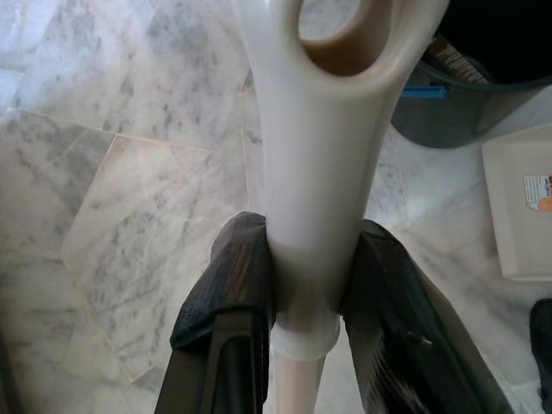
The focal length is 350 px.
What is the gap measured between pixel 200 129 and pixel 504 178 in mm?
645

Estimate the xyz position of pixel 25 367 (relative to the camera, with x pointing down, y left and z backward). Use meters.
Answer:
(0.380, 0.604, -0.836)

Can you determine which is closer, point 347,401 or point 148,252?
point 347,401

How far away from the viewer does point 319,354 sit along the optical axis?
0.355ft

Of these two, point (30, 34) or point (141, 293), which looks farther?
point (30, 34)

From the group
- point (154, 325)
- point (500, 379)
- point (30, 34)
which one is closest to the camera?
point (500, 379)

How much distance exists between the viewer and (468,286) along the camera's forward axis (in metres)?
0.647

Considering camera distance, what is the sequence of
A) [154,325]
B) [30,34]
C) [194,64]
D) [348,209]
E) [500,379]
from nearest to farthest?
[348,209] < [500,379] < [154,325] < [194,64] < [30,34]

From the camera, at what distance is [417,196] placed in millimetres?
687

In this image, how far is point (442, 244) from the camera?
0.666 meters

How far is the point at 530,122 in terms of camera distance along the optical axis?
67.4 centimetres

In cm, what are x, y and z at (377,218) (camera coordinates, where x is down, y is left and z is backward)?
(2.1, -19.5, -69.3)

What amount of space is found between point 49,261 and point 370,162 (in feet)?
3.256

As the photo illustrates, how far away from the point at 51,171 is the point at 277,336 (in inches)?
39.41

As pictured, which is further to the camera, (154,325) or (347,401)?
(154,325)

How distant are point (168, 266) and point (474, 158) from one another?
26.60 inches

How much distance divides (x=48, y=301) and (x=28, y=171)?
0.346 m

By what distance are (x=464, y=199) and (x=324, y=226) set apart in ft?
2.282

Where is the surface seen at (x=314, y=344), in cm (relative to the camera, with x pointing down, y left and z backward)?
(3.9, -1.0, -10.1)

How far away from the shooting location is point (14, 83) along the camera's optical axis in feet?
3.224

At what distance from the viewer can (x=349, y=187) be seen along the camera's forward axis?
2.55 inches

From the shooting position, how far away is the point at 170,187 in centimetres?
81.4

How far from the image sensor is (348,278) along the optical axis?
0.279ft
